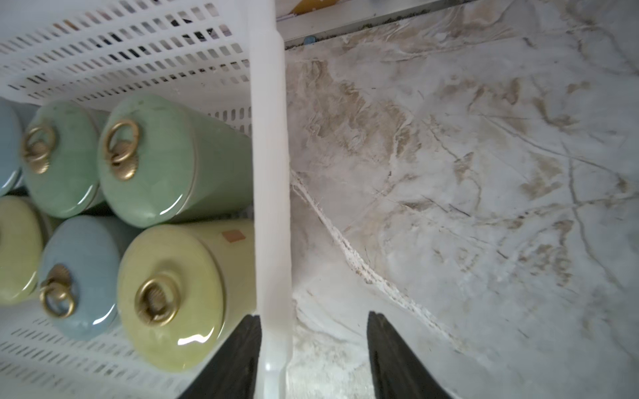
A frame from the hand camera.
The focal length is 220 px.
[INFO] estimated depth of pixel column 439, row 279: 177 mm.
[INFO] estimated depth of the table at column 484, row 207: 169 mm.
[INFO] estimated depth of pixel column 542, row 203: 159 mm.
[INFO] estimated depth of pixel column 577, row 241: 154 mm.
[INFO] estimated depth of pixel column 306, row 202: 205 mm.
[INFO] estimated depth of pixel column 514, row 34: 163 mm.
